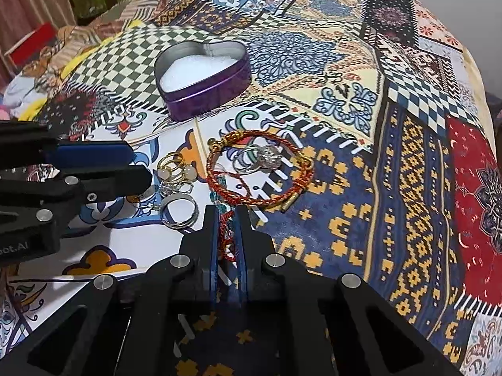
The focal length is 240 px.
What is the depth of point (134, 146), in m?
0.179
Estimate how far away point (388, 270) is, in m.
0.089
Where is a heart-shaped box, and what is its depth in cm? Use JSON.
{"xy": [214, 91], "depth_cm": 21.7}
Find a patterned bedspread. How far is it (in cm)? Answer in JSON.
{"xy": [359, 76], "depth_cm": 19.1}
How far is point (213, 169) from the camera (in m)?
0.152
